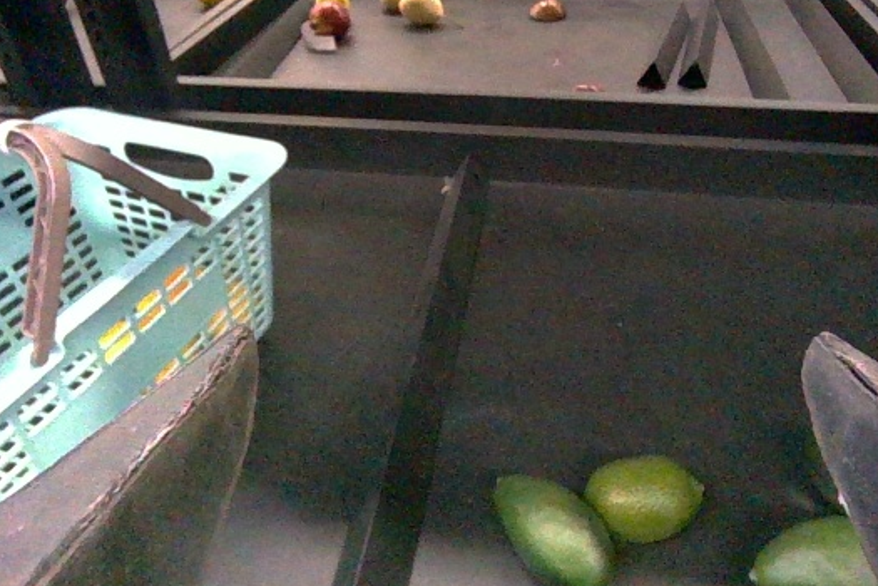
| end effector tip to the teal basket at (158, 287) distance | 43.1 cm. |
